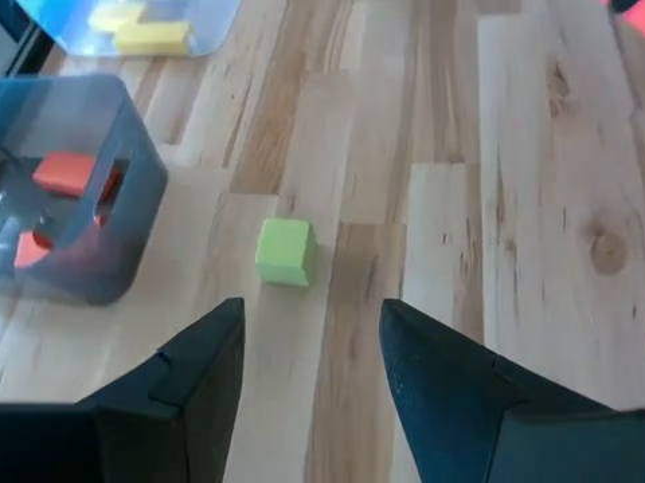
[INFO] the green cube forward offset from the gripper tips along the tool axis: 14 cm
